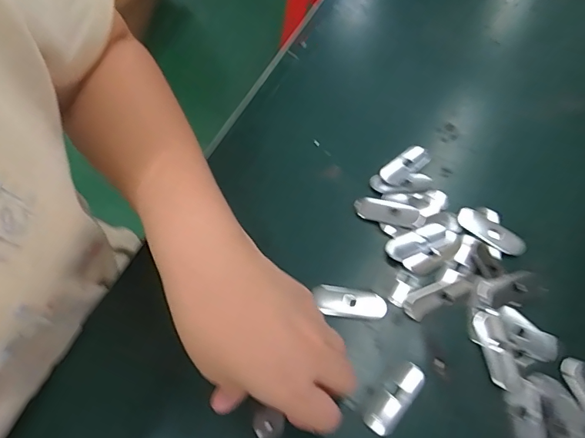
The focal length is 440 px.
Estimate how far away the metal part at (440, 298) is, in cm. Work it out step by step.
Endpoints: (405, 313), (468, 280)
Real size ≈ 5.1 cm
Size in pixels = √((468 − 405)² + (313 − 280)²) = 71 px
Depth = focal length × real size / size in pixels = 440 × 5.1 / 71 = 31.6 cm
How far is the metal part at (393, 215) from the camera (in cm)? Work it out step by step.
Endpoints: (353, 205), (424, 220)
Real size ≈ 5.8 cm
Size in pixels = √((424 − 353)² + (220 − 205)²) = 73 px
Depth = focal length × real size / size in pixels = 440 × 5.8 / 73 = 35.0 cm
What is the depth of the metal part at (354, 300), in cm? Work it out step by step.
Endpoints: (314, 298), (387, 307)
Real size ≈ 5.4 cm
Size in pixels = √((387 − 314)² + (307 − 298)²) = 74 px
Depth = focal length × real size / size in pixels = 440 × 5.4 / 74 = 32.1 cm
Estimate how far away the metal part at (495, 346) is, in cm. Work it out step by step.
Endpoints: (476, 310), (514, 388)
Real size ≈ 6.0 cm
Size in pixels = √((514 − 476)² + (388 − 310)²) = 87 px
Depth = focal length × real size / size in pixels = 440 × 6.0 / 87 = 30.3 cm
